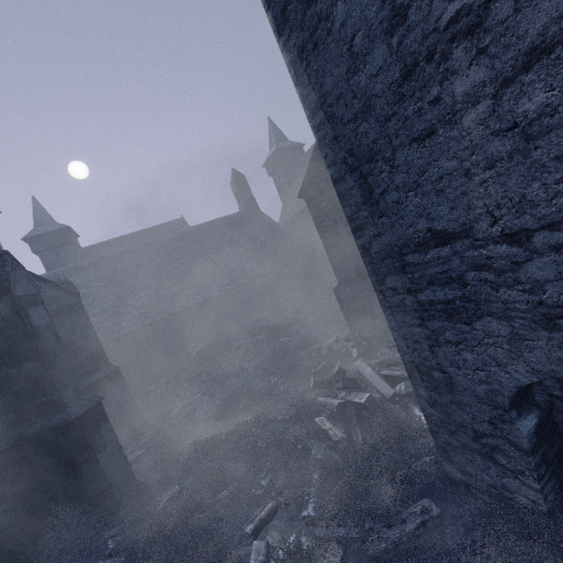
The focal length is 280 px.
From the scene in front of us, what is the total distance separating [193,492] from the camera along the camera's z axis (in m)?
4.95

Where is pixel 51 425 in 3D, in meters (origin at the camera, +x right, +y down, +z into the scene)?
(-4.07, 2.54, 4.98)

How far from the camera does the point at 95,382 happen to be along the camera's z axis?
8062 millimetres

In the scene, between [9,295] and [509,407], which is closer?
[509,407]

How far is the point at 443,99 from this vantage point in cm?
201

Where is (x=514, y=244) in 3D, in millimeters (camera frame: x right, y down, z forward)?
(1643, -258, 1988)

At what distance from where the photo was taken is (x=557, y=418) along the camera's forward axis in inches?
106

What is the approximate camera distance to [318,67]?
2840mm

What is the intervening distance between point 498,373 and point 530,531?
1602mm

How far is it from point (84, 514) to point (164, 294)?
15354 millimetres

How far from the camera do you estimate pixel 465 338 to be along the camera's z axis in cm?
261

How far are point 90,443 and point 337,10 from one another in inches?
282

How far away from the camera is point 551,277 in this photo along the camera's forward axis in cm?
188

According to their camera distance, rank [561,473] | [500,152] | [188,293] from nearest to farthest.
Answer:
1. [500,152]
2. [561,473]
3. [188,293]

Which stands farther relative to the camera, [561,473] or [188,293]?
[188,293]

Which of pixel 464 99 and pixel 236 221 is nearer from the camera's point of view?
pixel 464 99

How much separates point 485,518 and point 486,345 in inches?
83.2

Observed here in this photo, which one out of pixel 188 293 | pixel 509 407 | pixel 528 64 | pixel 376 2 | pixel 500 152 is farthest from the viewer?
pixel 188 293

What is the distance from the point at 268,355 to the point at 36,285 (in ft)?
22.8

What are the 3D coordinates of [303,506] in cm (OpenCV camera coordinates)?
(32, 316, 396)

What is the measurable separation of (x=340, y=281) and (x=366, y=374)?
2.30 meters

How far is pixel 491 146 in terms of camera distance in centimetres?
188

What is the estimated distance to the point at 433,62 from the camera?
198cm
